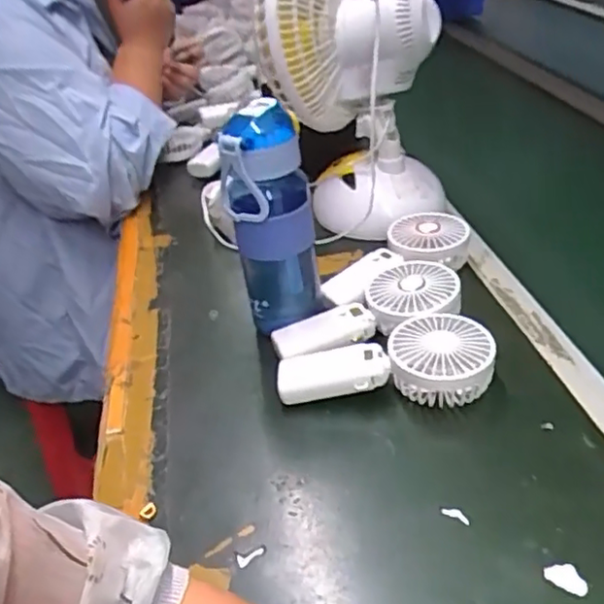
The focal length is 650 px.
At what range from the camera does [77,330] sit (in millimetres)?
1014

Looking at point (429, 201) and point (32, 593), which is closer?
point (32, 593)

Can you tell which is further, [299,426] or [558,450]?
[299,426]

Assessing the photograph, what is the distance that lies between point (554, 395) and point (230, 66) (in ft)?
3.526

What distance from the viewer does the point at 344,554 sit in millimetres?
449

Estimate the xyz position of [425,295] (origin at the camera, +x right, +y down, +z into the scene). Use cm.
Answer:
(11.6, -0.6, 60.6)

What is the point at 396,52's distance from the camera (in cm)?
69.0

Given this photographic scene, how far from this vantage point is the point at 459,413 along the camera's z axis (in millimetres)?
541

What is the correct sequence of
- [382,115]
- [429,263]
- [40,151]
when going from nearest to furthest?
[429,263]
[382,115]
[40,151]

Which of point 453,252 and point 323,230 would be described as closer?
point 453,252

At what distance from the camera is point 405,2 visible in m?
0.677

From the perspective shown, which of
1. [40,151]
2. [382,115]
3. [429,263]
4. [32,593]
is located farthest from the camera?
[40,151]

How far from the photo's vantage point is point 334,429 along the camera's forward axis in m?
0.547

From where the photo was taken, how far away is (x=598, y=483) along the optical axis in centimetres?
46.0

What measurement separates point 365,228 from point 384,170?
0.076 m

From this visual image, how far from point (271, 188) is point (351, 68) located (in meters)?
0.237

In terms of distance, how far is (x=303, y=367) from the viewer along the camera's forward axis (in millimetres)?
564

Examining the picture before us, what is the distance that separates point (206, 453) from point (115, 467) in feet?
0.245

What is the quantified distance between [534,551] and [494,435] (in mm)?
107

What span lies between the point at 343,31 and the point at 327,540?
52.8cm

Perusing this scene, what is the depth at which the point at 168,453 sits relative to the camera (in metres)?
0.536

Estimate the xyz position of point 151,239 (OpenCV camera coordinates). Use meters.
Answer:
(-0.198, -0.083, 0.851)

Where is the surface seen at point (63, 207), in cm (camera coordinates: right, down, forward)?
(-33.0, -13.1, 89.5)
